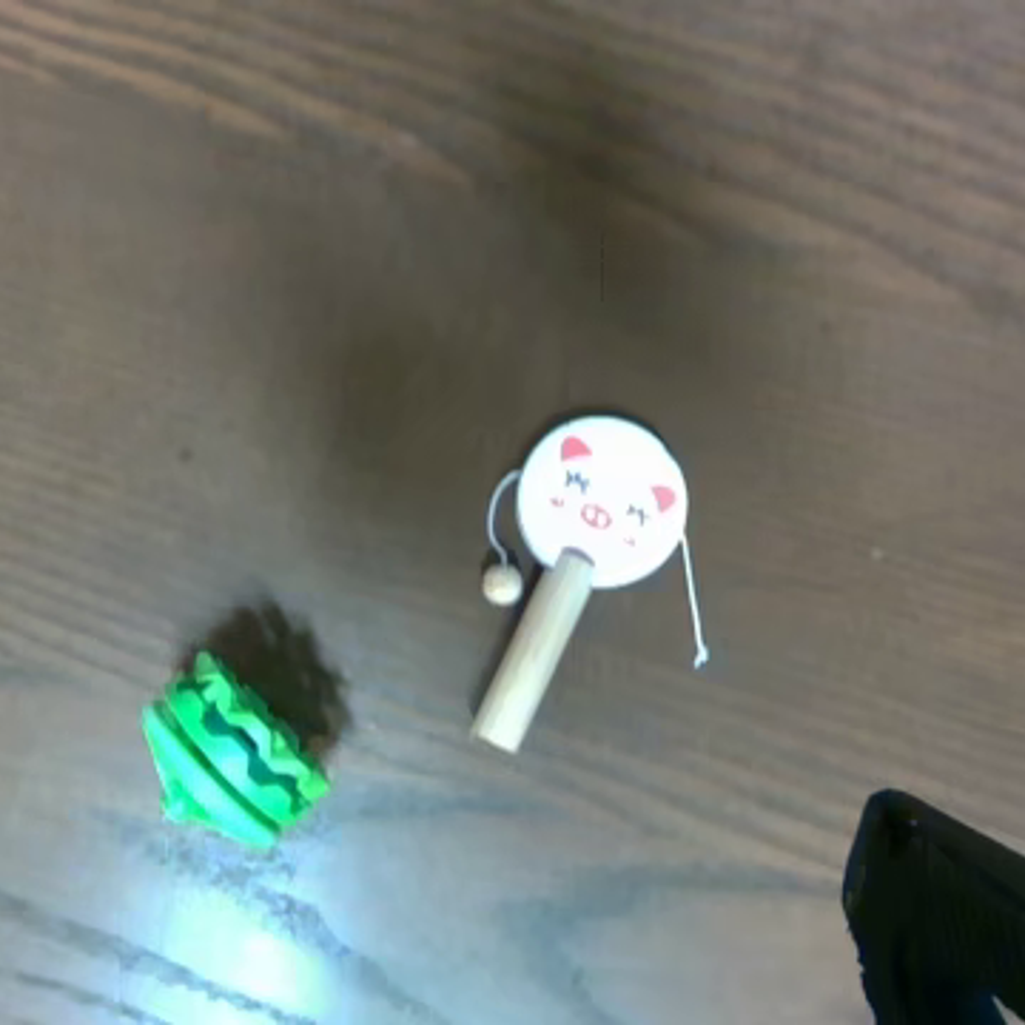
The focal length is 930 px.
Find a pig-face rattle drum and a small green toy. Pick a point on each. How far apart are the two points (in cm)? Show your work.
Pig-face rattle drum: at (599, 496), depth ≈ 27.3 cm
Small green toy: at (246, 784), depth ≈ 22.8 cm
Gap in the image plane ≈ 12.1 cm
Depth gap = 27.3 - 22.8 = 4.5 cm
Straight-line distance = √(gap in the image plane² + depth gap²) = √(12.1² + 4.5²) = 12.9 cm
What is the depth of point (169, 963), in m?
0.271
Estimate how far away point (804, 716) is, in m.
0.277
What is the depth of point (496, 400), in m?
0.287
